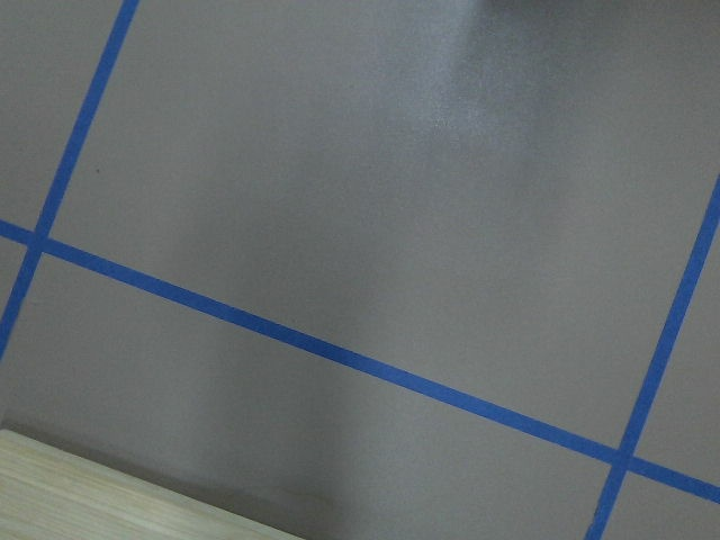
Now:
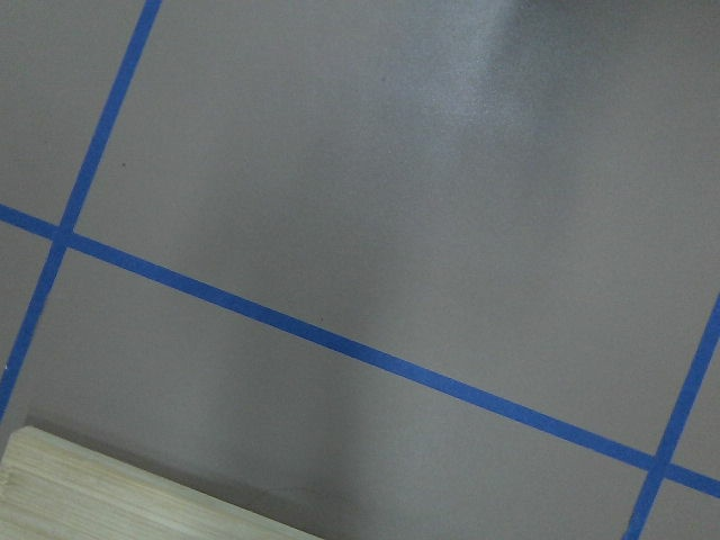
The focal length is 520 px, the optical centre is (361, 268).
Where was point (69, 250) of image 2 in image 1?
[44, 255]
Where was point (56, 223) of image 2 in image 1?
[31, 228]
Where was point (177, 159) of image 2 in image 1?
[150, 164]
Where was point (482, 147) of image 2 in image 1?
[447, 152]
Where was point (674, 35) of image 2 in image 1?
[631, 43]
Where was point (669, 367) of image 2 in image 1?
[631, 363]
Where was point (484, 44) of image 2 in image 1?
[449, 52]
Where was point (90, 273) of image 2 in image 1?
[65, 278]
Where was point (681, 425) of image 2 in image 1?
[643, 419]
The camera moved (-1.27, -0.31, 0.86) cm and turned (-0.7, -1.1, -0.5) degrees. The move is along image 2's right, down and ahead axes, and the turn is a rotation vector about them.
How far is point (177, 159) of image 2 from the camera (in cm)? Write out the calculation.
Match in image 1: (150, 164)
Lens distortion: small
With the camera's turn undone = (150, 164) rotated by (0.7, 1.1, 0.5) degrees = (162, 156)
Parallax in x = 162 − 177 = -15 px
Pixels from centre = 162 − 361 = -199 px
Depth = (focal length × move right − pixels from centre × move ahead) / parallax = (520 × (-1.27) − (-199) × 0.86) / (-15) = (-660.4 − (-171.14)) / (-15) = -489.26 / (-15) = 32.6 cm
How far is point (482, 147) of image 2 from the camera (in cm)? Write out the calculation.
Match in image 1: (447, 152)
Lens distortion: small
With the camera's turn undone = (447, 152) rotated by (0.7, 1.1, 0.5) degrees = (459, 146)
Parallax in x = 459 − 482 = -23 px
Pixels from centre = 459 − 361 = 98 px
Depth = (focal length × move right − pixels from centre × move ahead) / parallax = (520 × (-1.27) − 98 × 0.86) / (-23) = (-660.4 − 84.28) / (-23) = -744.68 / (-23) = 32.4 cm
